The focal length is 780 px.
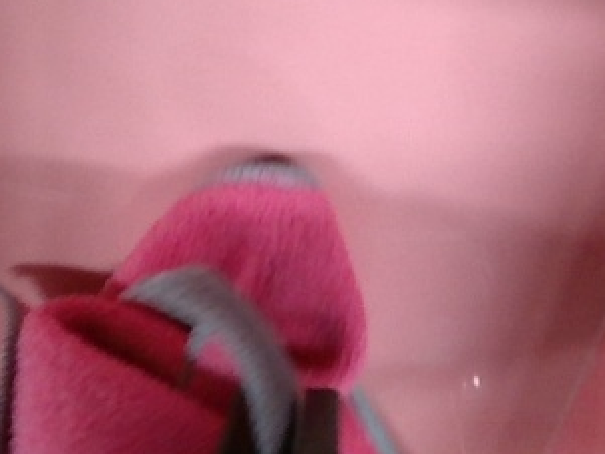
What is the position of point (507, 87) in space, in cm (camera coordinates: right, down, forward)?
(5.2, -3.6, 19.3)

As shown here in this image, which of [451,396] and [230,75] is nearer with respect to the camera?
[230,75]

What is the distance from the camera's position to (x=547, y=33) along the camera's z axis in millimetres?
185

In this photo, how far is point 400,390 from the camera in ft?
0.823

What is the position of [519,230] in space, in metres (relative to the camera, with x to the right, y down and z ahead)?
(0.061, 0.001, 0.217)

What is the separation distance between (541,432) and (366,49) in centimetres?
14.6

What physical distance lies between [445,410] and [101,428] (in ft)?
0.409

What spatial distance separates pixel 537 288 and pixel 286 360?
9.7cm

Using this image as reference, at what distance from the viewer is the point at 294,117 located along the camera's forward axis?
0.659 ft

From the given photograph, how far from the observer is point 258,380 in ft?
0.511

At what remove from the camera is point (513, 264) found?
22.3 cm

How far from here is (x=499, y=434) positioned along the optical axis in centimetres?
26.0

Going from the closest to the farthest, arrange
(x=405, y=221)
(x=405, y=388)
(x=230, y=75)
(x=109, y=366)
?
(x=109, y=366)
(x=230, y=75)
(x=405, y=221)
(x=405, y=388)

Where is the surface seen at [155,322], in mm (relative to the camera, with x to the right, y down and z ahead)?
(-33, 21, 180)

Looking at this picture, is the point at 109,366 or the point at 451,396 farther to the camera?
the point at 451,396

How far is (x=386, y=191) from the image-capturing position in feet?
0.695

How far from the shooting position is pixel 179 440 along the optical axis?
0.166 metres

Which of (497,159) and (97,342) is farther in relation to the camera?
(497,159)

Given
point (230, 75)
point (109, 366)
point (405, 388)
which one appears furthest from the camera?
point (405, 388)

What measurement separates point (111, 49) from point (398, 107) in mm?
74

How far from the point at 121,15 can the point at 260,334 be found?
0.279ft

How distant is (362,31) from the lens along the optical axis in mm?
187

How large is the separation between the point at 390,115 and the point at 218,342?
73mm
